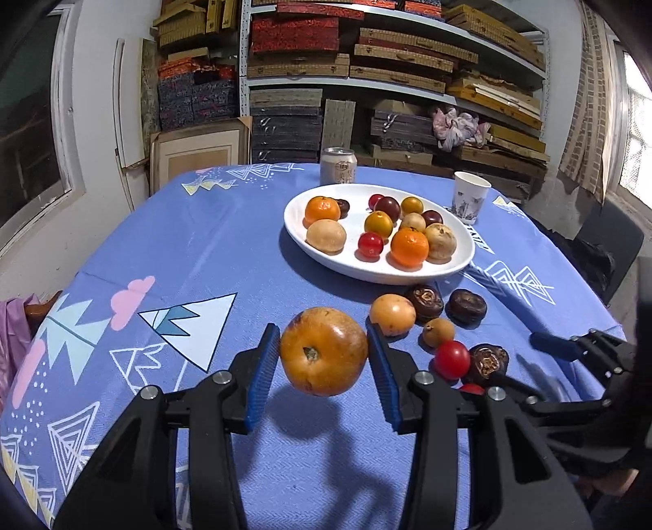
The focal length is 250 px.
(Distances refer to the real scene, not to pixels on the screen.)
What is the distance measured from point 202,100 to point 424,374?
1646 millimetres

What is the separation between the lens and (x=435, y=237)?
280 millimetres

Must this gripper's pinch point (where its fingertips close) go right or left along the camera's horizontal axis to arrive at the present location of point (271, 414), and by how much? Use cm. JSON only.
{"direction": "left", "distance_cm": 3.6}

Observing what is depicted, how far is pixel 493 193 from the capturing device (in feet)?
1.82

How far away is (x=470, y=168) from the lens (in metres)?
1.19

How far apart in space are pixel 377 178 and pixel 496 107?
1.19 metres

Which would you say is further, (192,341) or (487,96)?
(487,96)

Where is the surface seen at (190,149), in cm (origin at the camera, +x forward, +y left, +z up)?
(114.7, 73.1, 66.8)

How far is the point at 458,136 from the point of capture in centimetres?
105.6

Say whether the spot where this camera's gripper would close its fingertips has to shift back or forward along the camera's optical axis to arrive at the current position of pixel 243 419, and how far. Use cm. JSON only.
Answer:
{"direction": "back", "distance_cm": 6.9}

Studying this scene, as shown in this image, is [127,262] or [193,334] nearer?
[193,334]

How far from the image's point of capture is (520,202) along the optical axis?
1251 millimetres

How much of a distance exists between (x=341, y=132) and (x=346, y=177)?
40.10 inches

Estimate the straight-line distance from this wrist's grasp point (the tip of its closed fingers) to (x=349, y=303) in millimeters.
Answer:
117

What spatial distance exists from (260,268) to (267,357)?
19.3cm

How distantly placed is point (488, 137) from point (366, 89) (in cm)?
74.7

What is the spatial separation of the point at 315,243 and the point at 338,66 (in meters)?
1.22

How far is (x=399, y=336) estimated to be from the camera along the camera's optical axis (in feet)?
0.70

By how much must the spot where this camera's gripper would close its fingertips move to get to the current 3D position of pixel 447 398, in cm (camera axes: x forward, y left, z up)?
(-6.7, -4.0, -0.6)

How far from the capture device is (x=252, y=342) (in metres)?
0.20

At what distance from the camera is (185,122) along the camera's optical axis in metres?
1.19

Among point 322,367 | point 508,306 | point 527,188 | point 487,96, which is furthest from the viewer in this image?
point 527,188

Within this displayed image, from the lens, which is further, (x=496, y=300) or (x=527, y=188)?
(x=527, y=188)

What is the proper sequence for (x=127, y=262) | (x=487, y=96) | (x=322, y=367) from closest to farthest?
(x=322, y=367), (x=127, y=262), (x=487, y=96)

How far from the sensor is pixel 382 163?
1.29 m

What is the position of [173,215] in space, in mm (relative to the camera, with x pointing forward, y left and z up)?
(381, 261, 94)

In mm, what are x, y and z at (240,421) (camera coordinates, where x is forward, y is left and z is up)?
(61, 24, -45)
